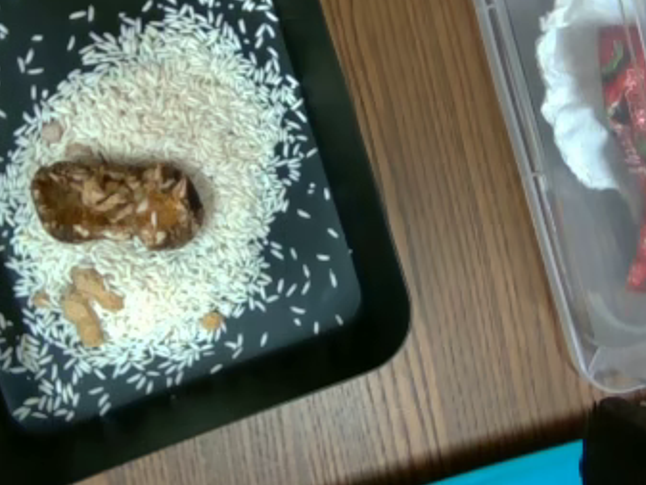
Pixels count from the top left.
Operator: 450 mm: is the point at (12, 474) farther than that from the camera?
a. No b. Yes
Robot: a. No
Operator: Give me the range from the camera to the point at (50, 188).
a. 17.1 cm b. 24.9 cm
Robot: b. 24.9 cm
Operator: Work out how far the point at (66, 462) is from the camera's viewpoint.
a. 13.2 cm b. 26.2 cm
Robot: b. 26.2 cm
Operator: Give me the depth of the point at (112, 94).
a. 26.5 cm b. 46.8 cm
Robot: a. 26.5 cm
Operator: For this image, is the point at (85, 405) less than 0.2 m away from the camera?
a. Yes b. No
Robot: b. No
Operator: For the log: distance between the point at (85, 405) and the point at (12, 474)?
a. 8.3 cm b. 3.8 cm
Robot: b. 3.8 cm
